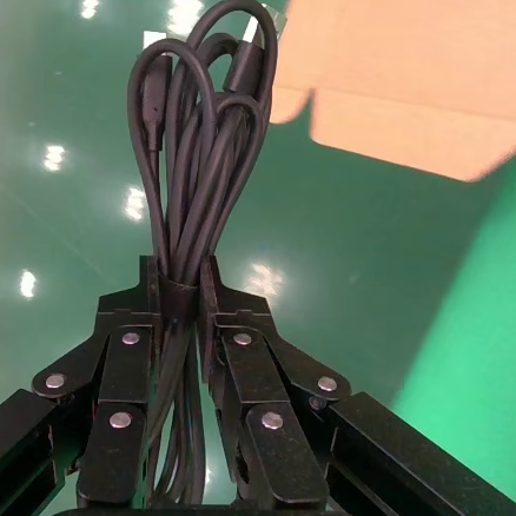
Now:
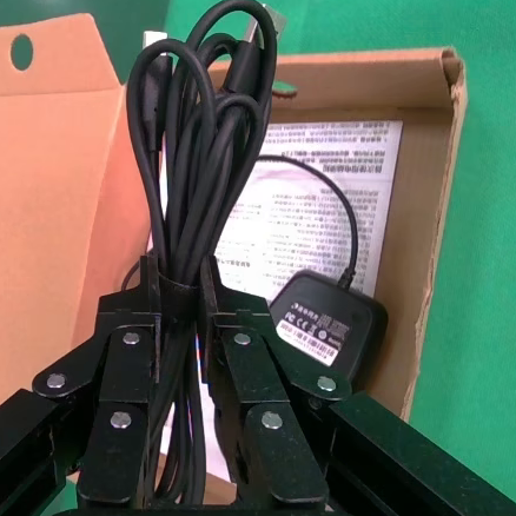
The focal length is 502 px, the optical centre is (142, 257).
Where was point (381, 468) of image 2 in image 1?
on the gripper
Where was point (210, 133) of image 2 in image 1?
moved
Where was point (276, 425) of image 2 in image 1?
on the gripper
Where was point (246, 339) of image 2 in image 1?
on the gripper
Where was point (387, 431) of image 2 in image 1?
on the gripper
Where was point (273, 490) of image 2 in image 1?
on the gripper
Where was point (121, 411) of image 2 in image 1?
on the gripper
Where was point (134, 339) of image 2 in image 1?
on the gripper
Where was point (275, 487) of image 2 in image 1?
on the gripper
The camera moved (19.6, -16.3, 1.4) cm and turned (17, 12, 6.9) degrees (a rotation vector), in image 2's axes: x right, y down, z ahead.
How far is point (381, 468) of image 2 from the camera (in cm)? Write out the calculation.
Match in image 1: it moves with the camera, so can't triangulate
Depth by eye ~ 9.0 cm
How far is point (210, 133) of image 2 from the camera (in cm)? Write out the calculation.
Match in image 1: it moved, so can't triangulate
Depth by eye ~ 14.0 cm
